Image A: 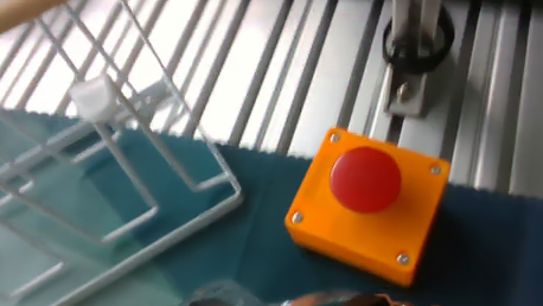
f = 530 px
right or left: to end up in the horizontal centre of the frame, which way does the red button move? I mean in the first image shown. Left
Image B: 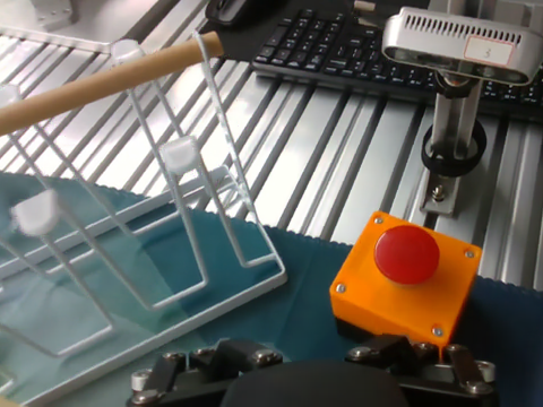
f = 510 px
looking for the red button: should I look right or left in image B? Right
